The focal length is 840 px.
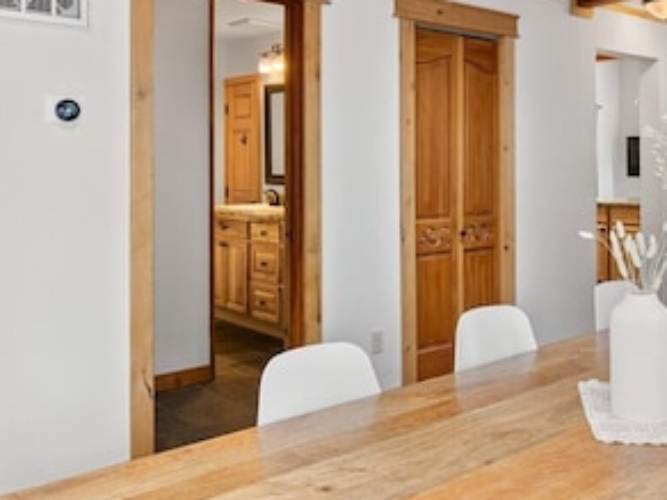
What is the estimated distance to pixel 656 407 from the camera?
1.62 metres

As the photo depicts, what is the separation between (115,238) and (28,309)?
0.42m

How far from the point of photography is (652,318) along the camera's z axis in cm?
160

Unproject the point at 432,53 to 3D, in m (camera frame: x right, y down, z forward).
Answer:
(0.56, -1.08, 4.69)

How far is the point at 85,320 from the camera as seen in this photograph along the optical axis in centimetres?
339

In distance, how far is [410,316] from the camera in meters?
4.45

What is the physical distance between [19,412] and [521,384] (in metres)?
2.05

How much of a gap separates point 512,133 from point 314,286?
169 centimetres

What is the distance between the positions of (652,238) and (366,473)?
0.77 meters

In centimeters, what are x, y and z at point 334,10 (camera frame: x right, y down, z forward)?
(2, -114, 412)

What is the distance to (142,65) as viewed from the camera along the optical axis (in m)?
3.50

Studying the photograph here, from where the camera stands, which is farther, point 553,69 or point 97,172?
point 553,69

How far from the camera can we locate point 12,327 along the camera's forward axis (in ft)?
10.6

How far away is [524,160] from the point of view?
16.5 ft

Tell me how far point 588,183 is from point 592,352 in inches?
128

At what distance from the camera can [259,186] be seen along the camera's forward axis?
7690mm

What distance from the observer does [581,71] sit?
5338 mm

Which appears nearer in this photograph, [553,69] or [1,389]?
[1,389]

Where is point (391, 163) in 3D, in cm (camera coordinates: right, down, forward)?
(31, -44, 436)

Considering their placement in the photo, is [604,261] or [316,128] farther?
[604,261]

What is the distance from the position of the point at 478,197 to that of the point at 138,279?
7.14ft

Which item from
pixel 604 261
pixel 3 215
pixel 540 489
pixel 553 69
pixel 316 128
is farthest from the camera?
pixel 604 261

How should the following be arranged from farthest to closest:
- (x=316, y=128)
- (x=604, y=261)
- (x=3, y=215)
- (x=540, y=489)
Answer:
(x=604, y=261) > (x=316, y=128) > (x=3, y=215) > (x=540, y=489)
